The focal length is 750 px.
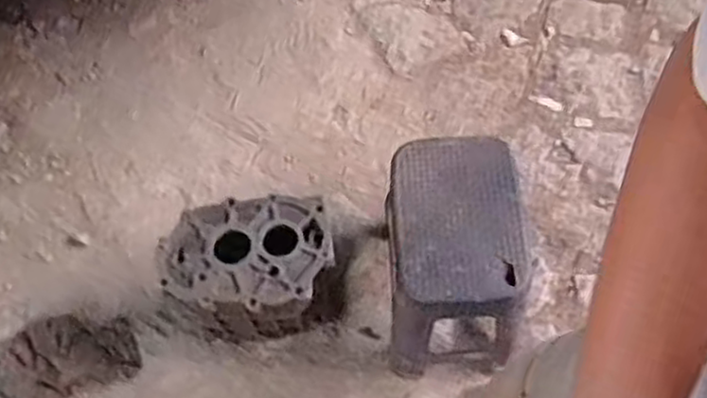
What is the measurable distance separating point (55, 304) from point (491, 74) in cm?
104.1

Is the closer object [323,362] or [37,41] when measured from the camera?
[323,362]

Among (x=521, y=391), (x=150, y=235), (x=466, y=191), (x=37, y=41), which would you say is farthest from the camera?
(x=37, y=41)

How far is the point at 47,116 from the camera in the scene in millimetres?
1638

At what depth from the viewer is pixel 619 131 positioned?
1610 millimetres

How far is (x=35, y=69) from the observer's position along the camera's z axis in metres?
1.664

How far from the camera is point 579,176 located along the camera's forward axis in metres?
1.555

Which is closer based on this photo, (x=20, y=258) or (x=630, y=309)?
(x=630, y=309)

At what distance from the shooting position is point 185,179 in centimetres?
158.3

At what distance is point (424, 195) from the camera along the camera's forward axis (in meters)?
1.174

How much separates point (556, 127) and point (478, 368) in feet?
1.883

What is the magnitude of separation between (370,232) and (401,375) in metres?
0.303

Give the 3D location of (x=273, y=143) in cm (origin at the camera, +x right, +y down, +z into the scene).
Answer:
(-17.1, -11.9, 161.3)

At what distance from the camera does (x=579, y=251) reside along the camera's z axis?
1470 millimetres

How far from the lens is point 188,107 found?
5.454 feet

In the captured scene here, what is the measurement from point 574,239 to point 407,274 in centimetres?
52.3

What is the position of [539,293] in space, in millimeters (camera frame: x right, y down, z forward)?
(355, 179, 1425)

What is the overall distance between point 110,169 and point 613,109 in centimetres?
110.0

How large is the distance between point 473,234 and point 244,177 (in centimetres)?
60.5

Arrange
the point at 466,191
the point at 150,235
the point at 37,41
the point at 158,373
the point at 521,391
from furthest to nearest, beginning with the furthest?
the point at 37,41, the point at 150,235, the point at 158,373, the point at 466,191, the point at 521,391

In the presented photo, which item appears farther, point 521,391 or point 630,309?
point 521,391

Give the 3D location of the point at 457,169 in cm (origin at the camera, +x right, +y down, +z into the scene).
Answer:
(16.7, -4.8, 119.8)

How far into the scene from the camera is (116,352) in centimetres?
138.9
